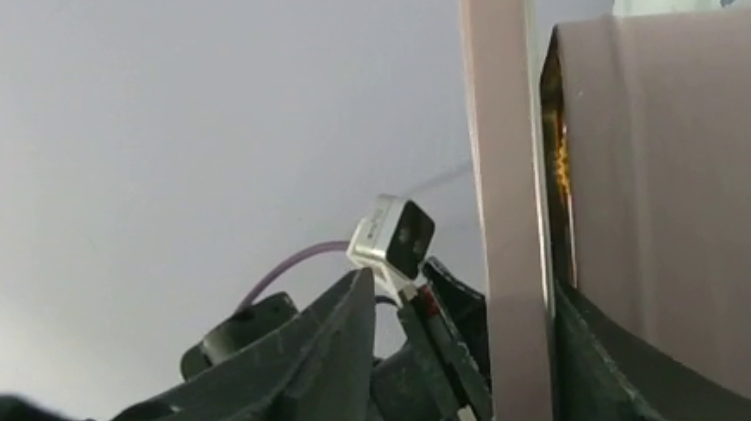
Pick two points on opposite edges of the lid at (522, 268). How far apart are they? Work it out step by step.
Physical size: about 1.1 cm
Endpoints: (488, 271), (550, 267)
Size in the image = sqrt((550 - 488)^2 + (271 - 267)^2) = 62 px
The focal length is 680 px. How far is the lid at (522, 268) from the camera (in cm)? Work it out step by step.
Distance from the camera = focal length * physical size / size in the image = 680 * 1.1 / 62 = 12.1 cm
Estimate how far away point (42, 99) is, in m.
0.511
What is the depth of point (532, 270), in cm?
11.6
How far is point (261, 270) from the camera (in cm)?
53.7
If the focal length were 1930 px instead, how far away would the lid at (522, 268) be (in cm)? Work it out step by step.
Distance from the camera = focal length * physical size / size in the image = 1930 * 1.1 / 62 = 34.2 cm
